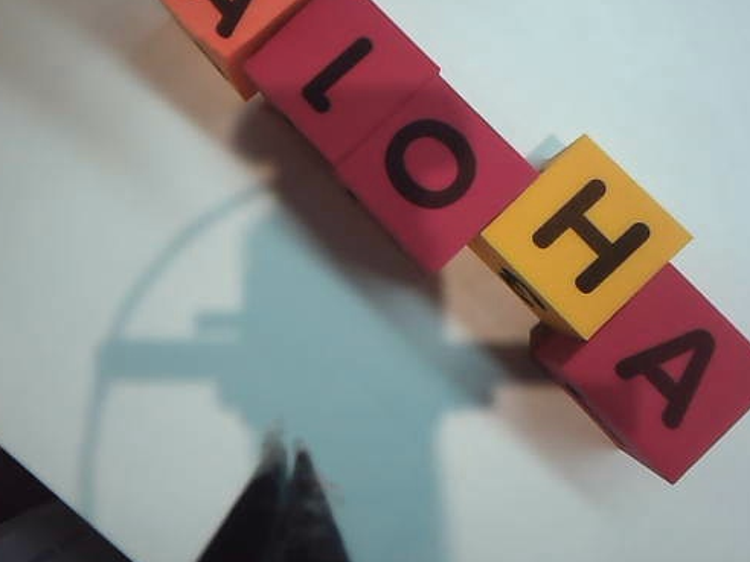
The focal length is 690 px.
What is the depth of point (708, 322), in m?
0.228
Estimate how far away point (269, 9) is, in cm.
24.7
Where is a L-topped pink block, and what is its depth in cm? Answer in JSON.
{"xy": [339, 69], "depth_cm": 24.2}
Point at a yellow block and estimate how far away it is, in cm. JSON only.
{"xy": [583, 238], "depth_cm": 23.2}
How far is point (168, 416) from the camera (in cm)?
28.0
